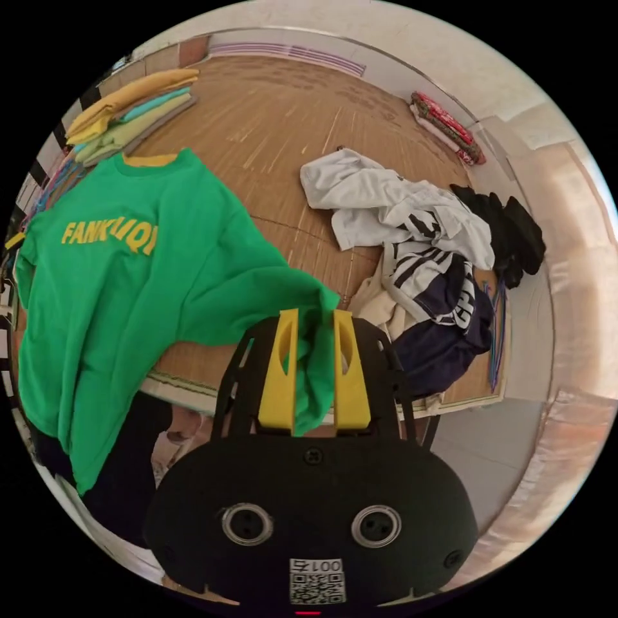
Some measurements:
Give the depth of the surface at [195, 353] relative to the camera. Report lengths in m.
Estimated at 0.204 metres.

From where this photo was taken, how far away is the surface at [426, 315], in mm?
244 millimetres from the camera.

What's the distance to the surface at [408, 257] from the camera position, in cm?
It's 25.6 centimetres away.

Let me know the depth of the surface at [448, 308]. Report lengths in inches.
It's about 9.9 inches away.

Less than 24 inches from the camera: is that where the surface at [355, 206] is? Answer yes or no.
Yes

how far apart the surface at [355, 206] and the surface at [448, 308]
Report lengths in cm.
My estimate is 22.7 centimetres.

